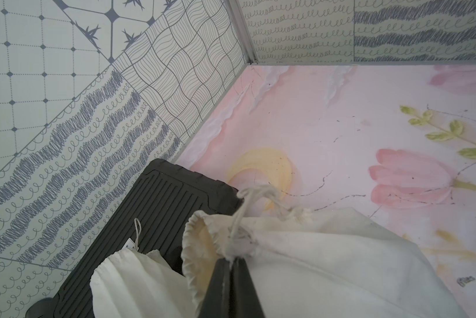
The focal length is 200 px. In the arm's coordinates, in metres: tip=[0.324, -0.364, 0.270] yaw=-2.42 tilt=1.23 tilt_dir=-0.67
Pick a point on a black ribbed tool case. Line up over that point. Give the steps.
Black ribbed tool case: pixel (171, 191)
Where the gripper would land: (316, 314)
Gap right in the image ≈ -0.218 m
Gap up in the image ≈ 0.193 m
Image right, in the arm's axes = (cos(yaw), sin(yaw)) = (cos(-2.42), sin(-2.42)) = (-0.751, -0.661)
Image up, in the arm's axes = (-sin(yaw), cos(yaw)) = (0.661, -0.751)
Move = gap right · image right + gap up · image up = -0.218 · (-0.751, -0.661) + 0.193 · (0.661, -0.751) = (0.291, -0.001) m
Target = tip + move = (0.324, -0.364) + (0.291, -0.001) = (0.615, -0.365) m
Length of the move = √(0.291² + (-0.001)²) = 0.291 m
Already lined up (within 0.02 m)? 0.291 ≥ 0.02, so no
